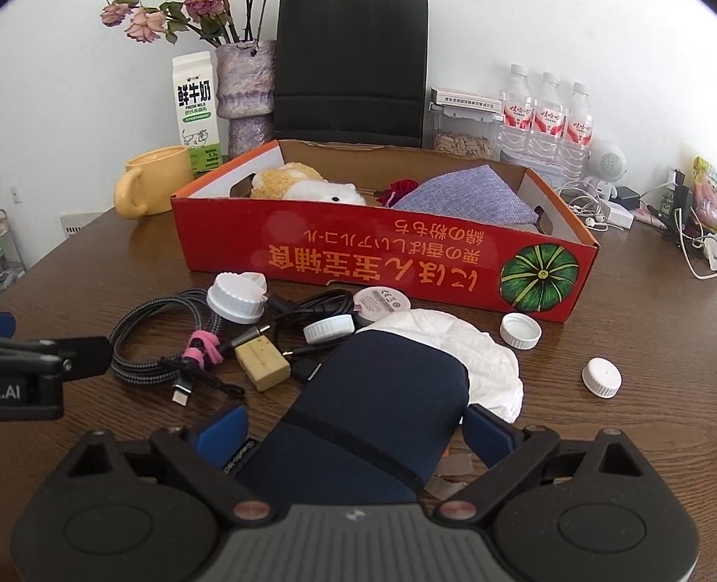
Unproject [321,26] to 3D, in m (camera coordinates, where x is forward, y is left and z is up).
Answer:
(0.457, 0.058, 0.439)

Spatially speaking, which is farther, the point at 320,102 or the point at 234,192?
the point at 320,102

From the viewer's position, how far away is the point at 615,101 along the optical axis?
1.563 ft

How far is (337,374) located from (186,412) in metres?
0.094

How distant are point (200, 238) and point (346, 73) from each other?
1.317 feet

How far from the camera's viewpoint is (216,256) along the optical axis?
273 millimetres

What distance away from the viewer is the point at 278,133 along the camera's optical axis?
22.53 inches

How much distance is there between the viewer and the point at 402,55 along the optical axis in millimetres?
456

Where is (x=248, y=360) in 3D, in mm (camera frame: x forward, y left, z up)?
(188, 62, -38)

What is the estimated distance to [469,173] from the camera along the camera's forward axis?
32.8 cm

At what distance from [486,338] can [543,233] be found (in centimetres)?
16.6

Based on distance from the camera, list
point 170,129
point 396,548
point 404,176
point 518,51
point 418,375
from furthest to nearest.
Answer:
point 170,129, point 518,51, point 404,176, point 418,375, point 396,548

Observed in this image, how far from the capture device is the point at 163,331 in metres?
0.224

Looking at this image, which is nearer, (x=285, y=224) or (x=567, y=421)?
(x=567, y=421)

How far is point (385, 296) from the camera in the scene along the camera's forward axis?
24.7 centimetres

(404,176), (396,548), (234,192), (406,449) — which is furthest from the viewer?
(404,176)

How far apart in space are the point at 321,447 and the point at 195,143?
60.2 cm

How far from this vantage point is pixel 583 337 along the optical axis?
0.234 meters

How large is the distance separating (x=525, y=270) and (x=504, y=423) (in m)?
0.153

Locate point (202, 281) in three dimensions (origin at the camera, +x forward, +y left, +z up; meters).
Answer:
(0.276, 0.131, 0.010)

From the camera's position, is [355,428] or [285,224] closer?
[355,428]

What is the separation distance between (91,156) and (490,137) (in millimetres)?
1059

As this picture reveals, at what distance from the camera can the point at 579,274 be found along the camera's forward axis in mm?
217
